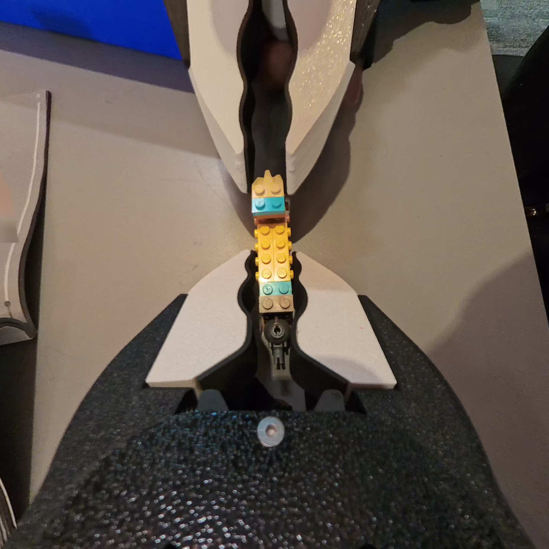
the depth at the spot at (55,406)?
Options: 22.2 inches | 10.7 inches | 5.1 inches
5.1 inches
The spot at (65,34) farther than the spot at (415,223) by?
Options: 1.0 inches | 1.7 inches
1.7 inches
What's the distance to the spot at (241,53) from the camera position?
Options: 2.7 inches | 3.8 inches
3.8 inches
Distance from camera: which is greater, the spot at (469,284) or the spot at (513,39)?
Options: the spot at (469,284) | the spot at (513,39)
the spot at (513,39)
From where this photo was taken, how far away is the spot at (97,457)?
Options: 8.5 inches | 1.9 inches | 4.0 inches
1.9 inches
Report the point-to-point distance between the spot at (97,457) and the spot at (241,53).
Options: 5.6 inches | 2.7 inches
5.6 inches
